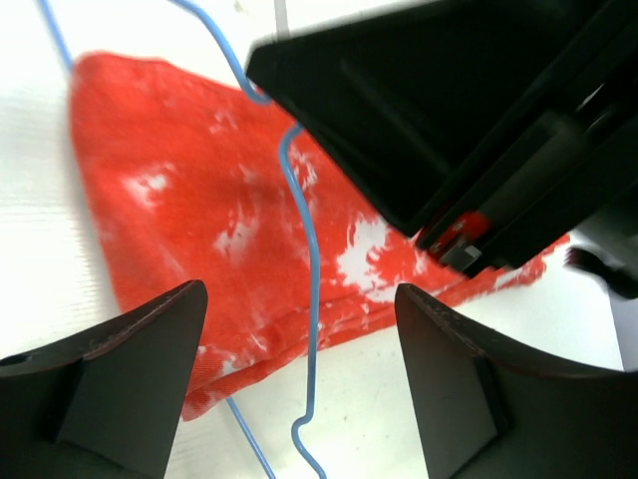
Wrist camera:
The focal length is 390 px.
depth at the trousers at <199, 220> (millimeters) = 224
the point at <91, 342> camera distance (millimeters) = 86
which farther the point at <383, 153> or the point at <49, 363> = point at <383, 153>
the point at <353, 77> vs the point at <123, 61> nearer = point at <353, 77>
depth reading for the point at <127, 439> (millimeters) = 89
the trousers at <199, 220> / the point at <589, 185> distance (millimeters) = 190
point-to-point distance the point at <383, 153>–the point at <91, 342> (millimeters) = 89
